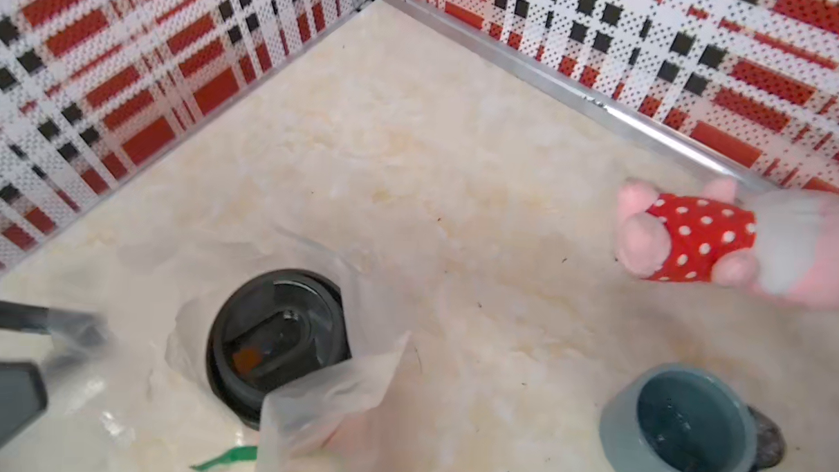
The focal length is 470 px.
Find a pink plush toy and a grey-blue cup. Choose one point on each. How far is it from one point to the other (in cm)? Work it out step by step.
Pink plush toy: at (801, 246), depth ≈ 35.2 cm
Grey-blue cup: at (676, 425), depth ≈ 36.3 cm
Gap in the image plane ≈ 15.6 cm
Depth gap = 36.3 - 35.2 = 1.1 cm
Straight-line distance = √(gap in the image plane² + depth gap²) = √(15.6² + 1.1²) = 15.6 cm
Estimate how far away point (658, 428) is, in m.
0.370
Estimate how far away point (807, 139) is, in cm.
45.6
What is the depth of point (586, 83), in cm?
58.9
